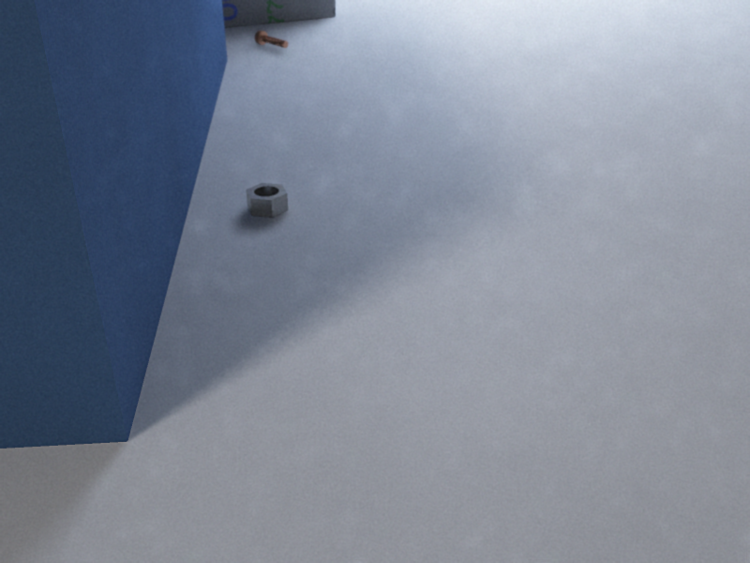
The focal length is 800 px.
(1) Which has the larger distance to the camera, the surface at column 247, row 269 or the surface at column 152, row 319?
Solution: The surface at column 247, row 269
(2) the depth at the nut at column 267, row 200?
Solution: Approx. 10.7 inches
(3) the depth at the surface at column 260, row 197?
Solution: Approx. 10.7 inches
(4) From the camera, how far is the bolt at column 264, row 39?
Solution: Approx. 17.9 inches
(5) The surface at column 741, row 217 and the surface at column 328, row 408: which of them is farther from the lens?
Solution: The surface at column 741, row 217
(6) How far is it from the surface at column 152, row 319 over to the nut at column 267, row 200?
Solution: Approx. 2.9 inches
